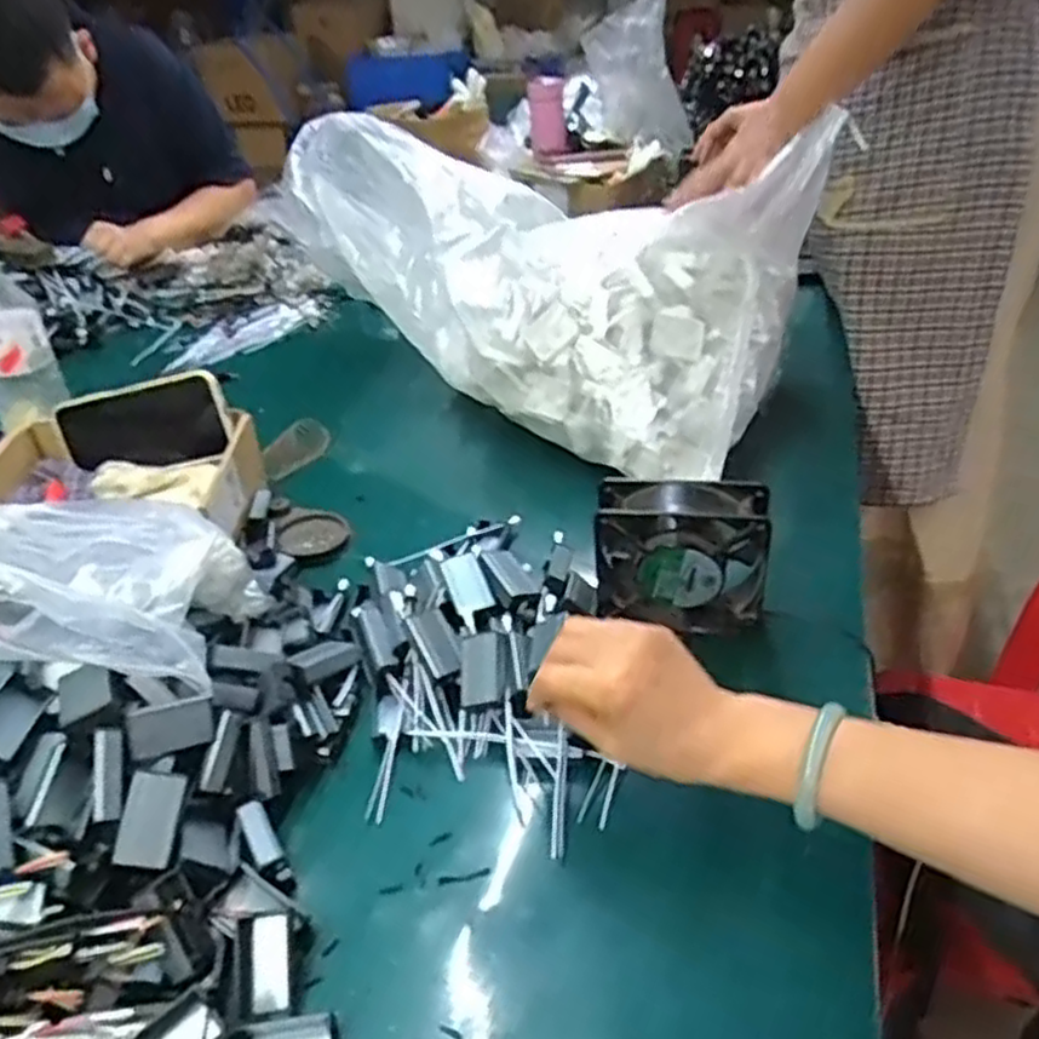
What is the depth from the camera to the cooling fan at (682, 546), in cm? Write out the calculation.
Edge pixels: (594, 556), (769, 556)
Actual size across the view ≈ 12.7 cm
Size in pixels = 769 - 594 = 175 px
Focal length ≈ 880 px
Depth = focal length * actual size / size in pixels = 880 * 12.7 / 175 = 63.9 cm
